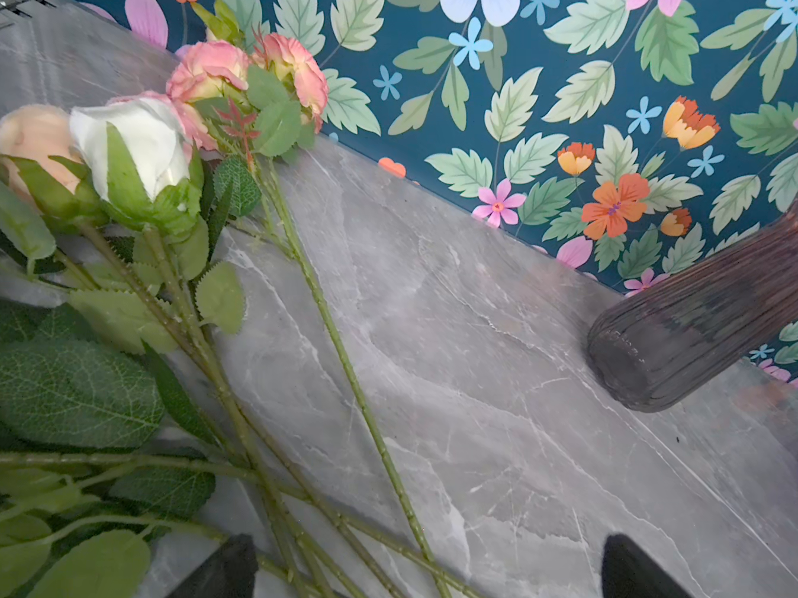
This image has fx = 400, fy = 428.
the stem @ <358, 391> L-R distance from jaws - 4.7 centimetres to the left
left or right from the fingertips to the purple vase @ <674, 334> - right
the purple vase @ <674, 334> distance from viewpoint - 34.4 centimetres
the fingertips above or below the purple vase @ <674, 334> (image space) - below
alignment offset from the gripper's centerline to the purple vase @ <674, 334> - 20.8 centimetres to the right, 7.0 centimetres down
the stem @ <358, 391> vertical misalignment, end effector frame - 5.0 centimetres down
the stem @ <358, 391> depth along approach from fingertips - 13.5 centimetres
